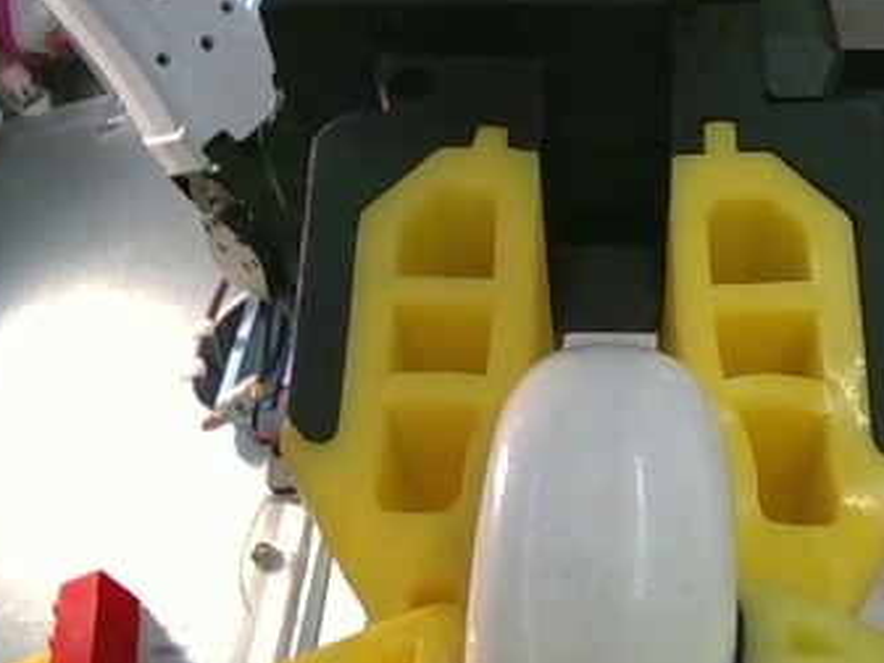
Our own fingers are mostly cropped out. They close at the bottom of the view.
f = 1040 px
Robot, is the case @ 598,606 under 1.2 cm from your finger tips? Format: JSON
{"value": false}
